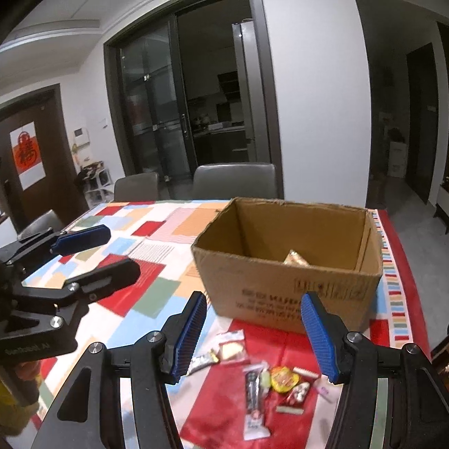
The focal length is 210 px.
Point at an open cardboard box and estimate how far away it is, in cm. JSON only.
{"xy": [285, 269], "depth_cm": 22.3}
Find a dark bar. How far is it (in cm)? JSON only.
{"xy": [256, 383], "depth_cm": 23.0}
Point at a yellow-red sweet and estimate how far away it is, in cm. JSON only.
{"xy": [284, 378], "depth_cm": 23.1}
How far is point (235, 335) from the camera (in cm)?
31.1
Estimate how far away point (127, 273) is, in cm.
11.8
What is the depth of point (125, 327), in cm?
33.2
